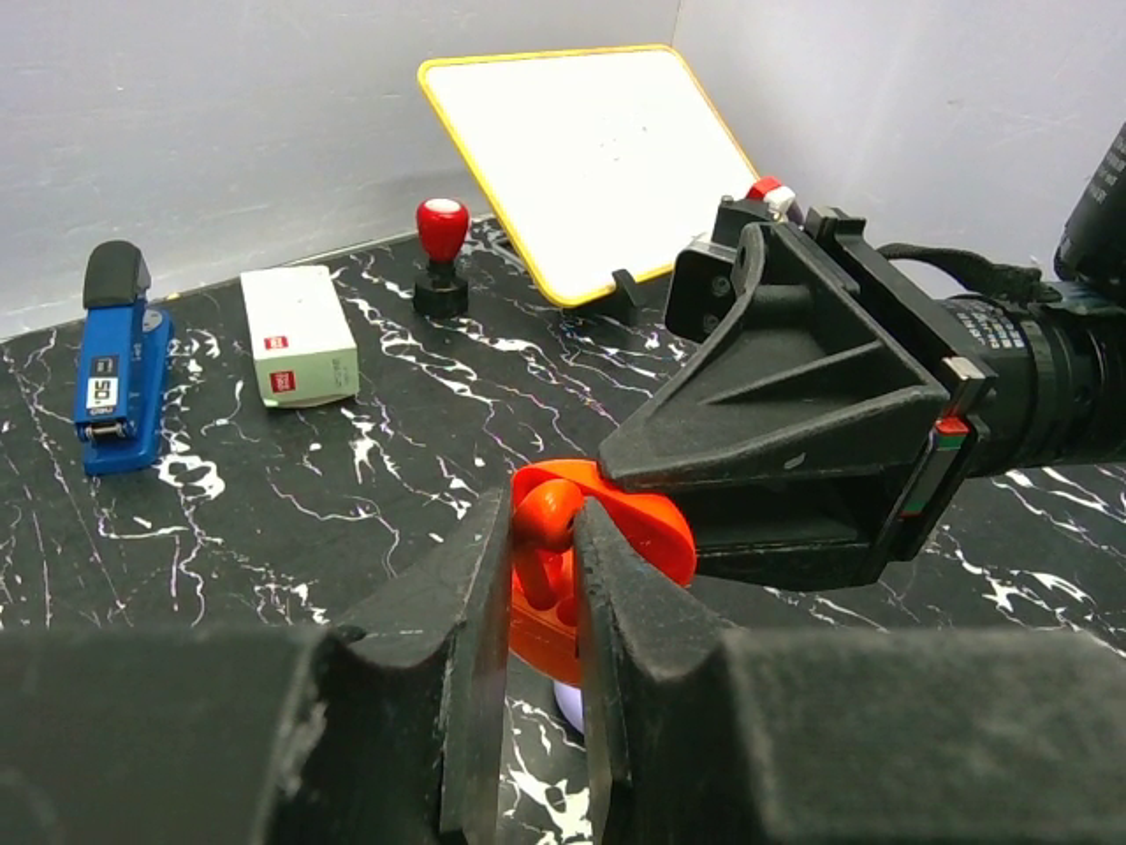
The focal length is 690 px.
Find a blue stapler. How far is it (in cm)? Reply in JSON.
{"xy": [124, 360], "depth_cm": 35.4}
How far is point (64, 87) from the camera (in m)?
0.411
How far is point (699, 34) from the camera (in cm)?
68.0
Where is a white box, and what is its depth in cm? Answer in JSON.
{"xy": [303, 342], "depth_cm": 38.8}
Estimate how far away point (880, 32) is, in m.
0.561
